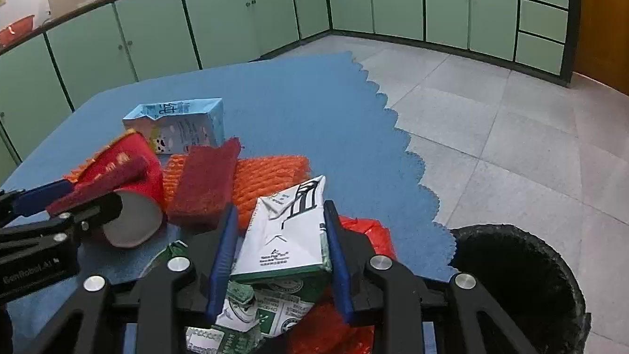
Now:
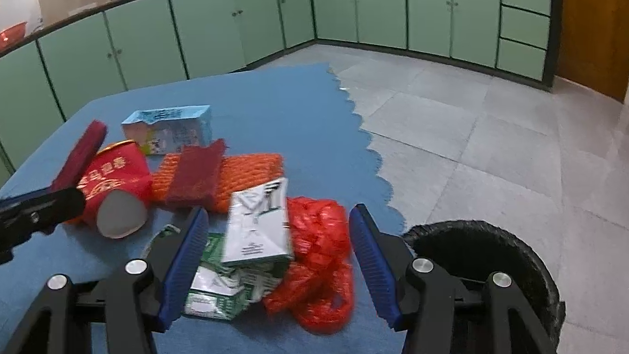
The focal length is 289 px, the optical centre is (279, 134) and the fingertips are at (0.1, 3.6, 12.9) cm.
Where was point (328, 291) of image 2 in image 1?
[367, 334]
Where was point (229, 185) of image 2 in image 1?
[245, 196]
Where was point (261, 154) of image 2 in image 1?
[284, 157]
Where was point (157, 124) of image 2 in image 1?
[162, 120]
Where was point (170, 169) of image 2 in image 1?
[175, 174]
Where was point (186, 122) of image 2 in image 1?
[194, 118]
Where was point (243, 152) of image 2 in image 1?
[260, 154]
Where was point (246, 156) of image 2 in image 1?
[266, 159]
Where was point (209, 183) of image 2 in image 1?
[220, 194]
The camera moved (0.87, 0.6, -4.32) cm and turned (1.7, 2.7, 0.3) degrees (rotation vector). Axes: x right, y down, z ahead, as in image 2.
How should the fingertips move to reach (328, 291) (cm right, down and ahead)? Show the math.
Same point in image 1: (367, 334)
Lens distortion: too large to triangulate
Depth ≈ 14.6 cm
Right of the camera ≈ 2.8 cm
Down from the camera ≈ 9.0 cm
Offset = (right, down, depth) - fingertips = (2.8, 9.0, 14.6) - (0.1, 3.6, 12.9) = (2.7, 5.4, 1.7) cm
Between the fingers? no
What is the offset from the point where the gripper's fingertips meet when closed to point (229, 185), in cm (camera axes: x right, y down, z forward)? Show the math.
Same point in image 1: (245, 196)
Lens distortion: small
Without the rotation = (245, 196) rotated by (-1.7, -2.7, -0.3) degrees = (231, 206)
Disparity in y = 206 - 185 = 21 px
Pixels from centre = 206 - 134 = 72 px
Depth = (focal length * move down - pixels from centre * move ahead) / disparity = (289 * 0.6 - 72 * (-4.32)) / 21 = (173.4 - (-311.04)) / 21 = 484.44 / 21 = 23.1 cm
Right of the camera = (x - centre x) * depth / focal length = (229 - 279) * 23.1 / 289 = -4.0 cm
Down from the camera = (y - centre y) * depth / focal length = (185 - 134) * 23.1 / 289 = 4.1 cm
Offset = (right, down, depth) - fingertips = (-4.0, 4.1, 23.1) - (0.1, 3.6, 12.9) = (-4.1, 0.5, 10.2) cm
Between the fingers? no
